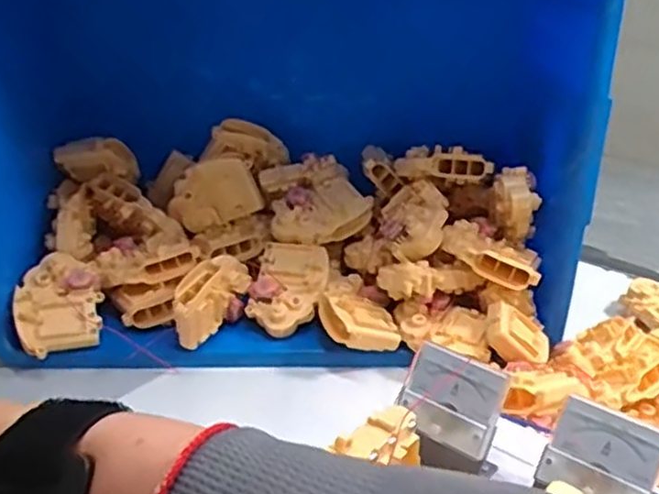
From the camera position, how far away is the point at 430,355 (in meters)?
0.452

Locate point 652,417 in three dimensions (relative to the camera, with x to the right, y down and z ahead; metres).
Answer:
(0.263, 0.139, 0.558)

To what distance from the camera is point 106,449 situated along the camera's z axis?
0.605ft

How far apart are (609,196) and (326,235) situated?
1.968 feet

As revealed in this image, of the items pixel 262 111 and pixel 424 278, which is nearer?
pixel 424 278

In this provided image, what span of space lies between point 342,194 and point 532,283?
0.213 metres

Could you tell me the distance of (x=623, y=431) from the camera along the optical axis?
384mm

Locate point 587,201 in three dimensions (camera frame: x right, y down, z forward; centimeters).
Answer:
(22.2, -3.9, 60.2)

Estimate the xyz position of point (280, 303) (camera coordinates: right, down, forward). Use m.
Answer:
(-0.044, 0.053, 0.664)

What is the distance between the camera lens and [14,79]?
66.0 cm

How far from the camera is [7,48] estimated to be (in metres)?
0.636

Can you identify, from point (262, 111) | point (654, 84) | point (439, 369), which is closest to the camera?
point (439, 369)

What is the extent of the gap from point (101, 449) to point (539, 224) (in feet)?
1.810

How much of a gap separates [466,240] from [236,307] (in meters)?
0.222

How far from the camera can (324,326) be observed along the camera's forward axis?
2.132 feet

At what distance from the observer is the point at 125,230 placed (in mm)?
739

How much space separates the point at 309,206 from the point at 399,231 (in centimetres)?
9.7

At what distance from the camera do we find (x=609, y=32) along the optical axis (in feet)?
1.818

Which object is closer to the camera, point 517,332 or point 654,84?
point 517,332

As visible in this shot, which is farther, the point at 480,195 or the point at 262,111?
the point at 262,111

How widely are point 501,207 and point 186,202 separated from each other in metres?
0.317

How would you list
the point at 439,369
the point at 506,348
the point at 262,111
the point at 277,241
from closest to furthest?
the point at 439,369
the point at 506,348
the point at 277,241
the point at 262,111

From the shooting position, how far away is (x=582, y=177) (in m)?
0.596
